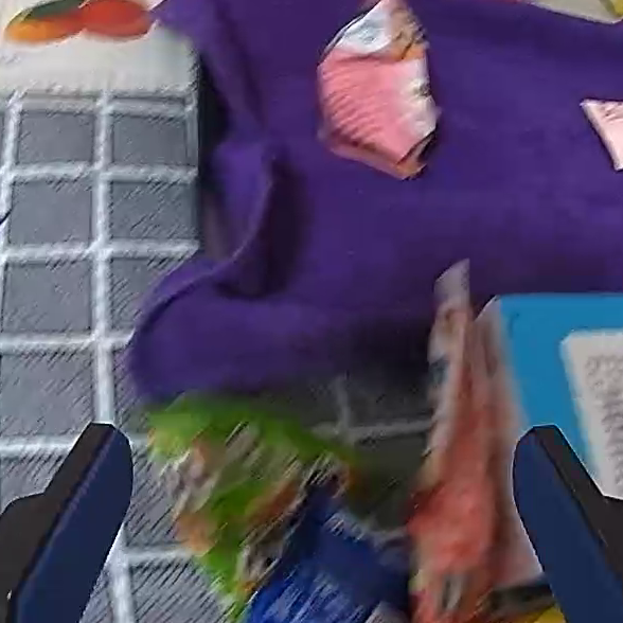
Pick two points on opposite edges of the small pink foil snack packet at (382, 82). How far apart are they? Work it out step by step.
Physical size: about 4.8 cm
Opposite edges: (318, 91), (427, 77)
Size in pixels = sqrt((427 - 318)^2 + (91 - 77)^2) = 110 px
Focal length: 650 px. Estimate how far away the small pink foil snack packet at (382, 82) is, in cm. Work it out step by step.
Distance = focal length * physical size / size in pixels = 650 * 4.8 / 110 = 28.4 cm
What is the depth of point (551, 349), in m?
0.192
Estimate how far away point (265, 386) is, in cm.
22.6
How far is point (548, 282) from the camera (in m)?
0.275
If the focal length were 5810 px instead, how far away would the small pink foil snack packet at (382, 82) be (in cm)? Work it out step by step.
Distance = focal length * physical size / size in pixels = 5810 * 4.8 / 110 = 253.5 cm
